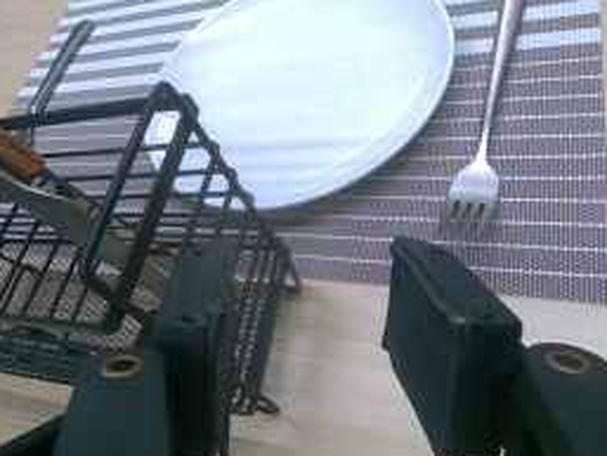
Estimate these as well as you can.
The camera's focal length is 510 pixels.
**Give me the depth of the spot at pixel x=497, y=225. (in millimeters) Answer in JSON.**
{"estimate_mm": 253}

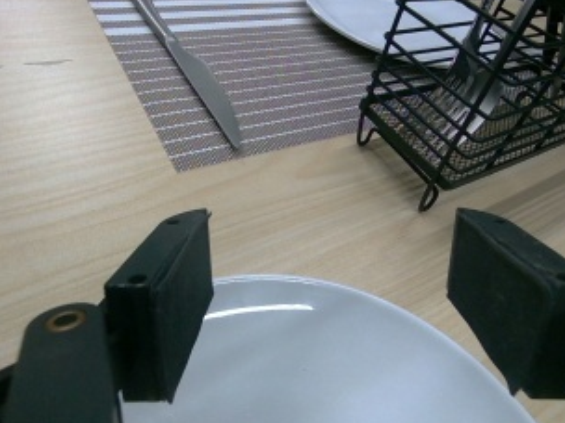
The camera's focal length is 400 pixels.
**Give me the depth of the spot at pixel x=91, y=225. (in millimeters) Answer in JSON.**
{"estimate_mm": 192}

